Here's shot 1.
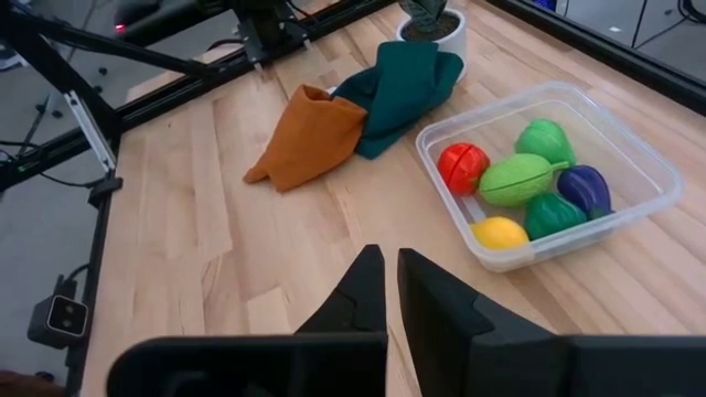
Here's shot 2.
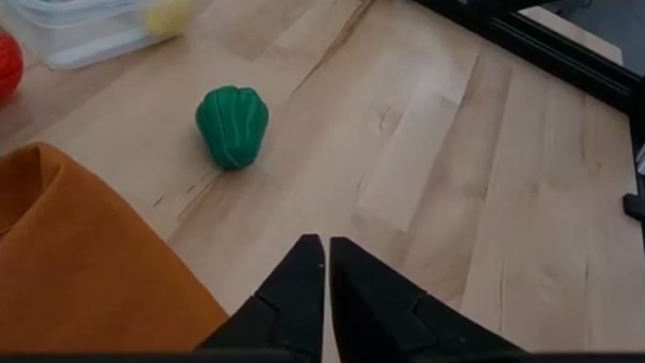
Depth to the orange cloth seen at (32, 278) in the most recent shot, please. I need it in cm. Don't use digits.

Sixteen centimetres.

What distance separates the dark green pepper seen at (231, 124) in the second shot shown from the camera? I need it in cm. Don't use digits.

Thirty-one centimetres.

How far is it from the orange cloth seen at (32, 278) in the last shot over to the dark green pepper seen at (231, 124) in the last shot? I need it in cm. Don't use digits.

Seventeen centimetres.

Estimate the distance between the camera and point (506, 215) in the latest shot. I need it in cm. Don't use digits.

Forty centimetres.

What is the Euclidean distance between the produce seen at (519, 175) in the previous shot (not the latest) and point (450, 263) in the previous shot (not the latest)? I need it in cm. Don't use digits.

Eleven centimetres.

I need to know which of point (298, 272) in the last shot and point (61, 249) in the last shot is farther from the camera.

Point (61, 249) in the last shot.

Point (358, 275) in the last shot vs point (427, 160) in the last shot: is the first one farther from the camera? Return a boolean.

False

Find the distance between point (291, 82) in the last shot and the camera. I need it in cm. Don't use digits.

Forty-one centimetres.

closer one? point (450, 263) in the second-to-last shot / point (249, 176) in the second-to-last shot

Point (450, 263) in the second-to-last shot.

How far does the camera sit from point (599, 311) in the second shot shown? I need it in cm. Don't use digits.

Thirty-seven centimetres.

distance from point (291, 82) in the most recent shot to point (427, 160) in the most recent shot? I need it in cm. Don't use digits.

Fourteen centimetres.

